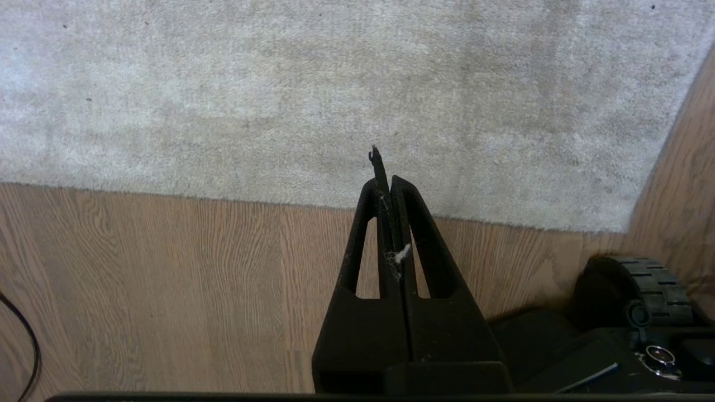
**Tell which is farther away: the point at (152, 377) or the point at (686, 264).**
point at (152, 377)

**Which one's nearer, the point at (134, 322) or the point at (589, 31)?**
point at (589, 31)

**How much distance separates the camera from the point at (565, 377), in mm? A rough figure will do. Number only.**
380

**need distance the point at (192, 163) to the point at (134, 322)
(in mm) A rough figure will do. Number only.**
321

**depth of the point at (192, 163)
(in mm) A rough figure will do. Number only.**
480

